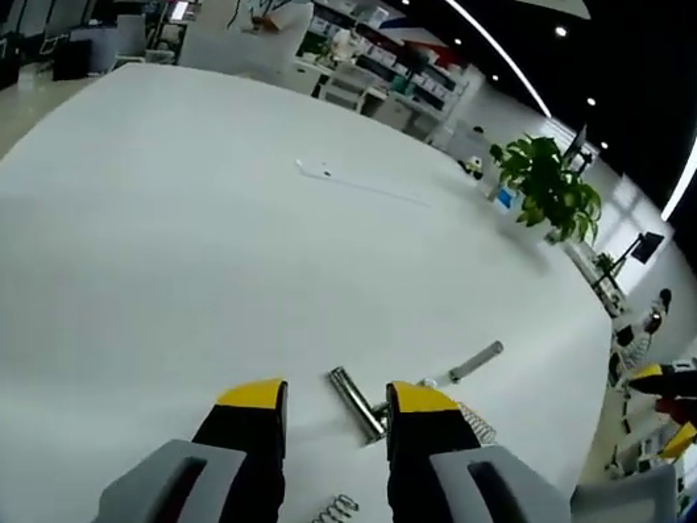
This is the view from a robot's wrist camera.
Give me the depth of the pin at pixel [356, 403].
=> 172 millimetres
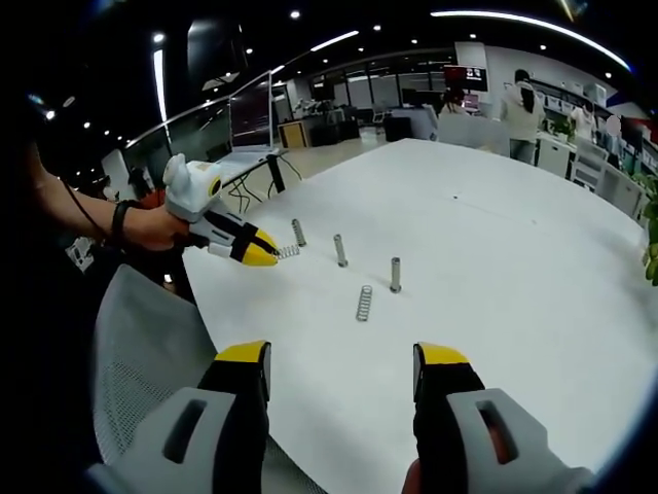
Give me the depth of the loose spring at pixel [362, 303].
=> 297 millimetres
